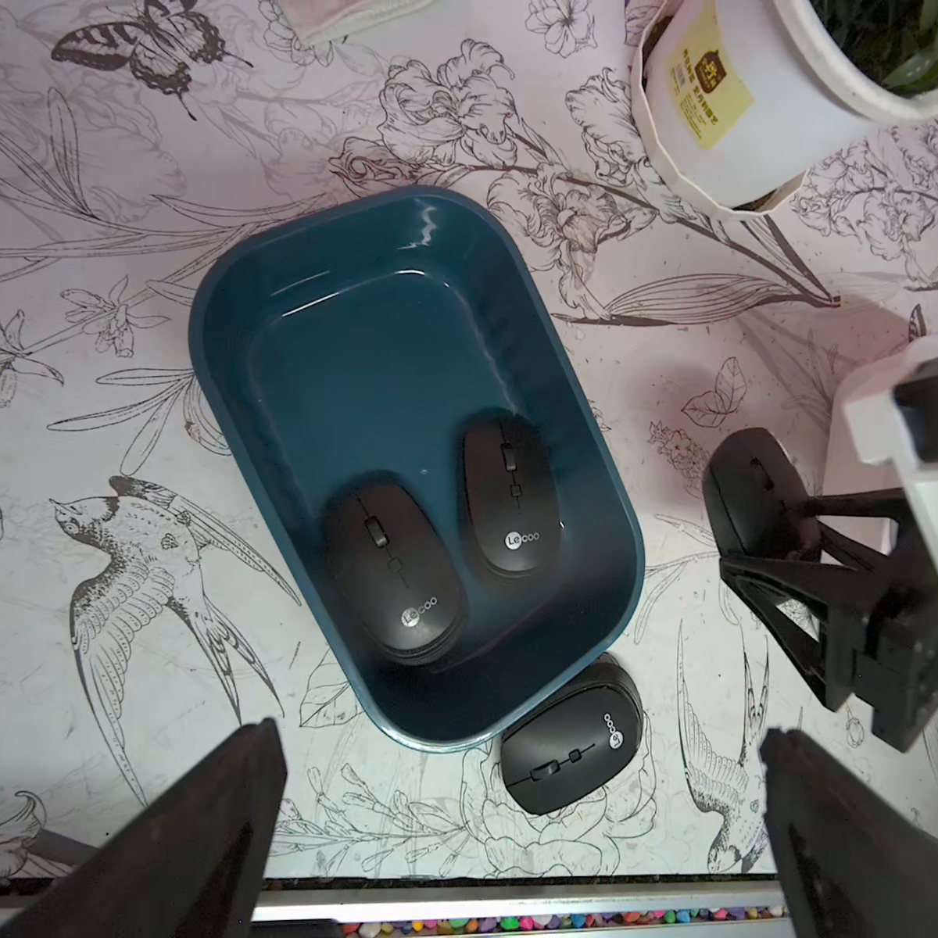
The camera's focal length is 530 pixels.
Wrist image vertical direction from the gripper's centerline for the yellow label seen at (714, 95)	Up.
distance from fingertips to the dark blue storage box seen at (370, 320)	266 mm.
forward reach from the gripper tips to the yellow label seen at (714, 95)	327 mm.
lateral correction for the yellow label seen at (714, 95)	Right.
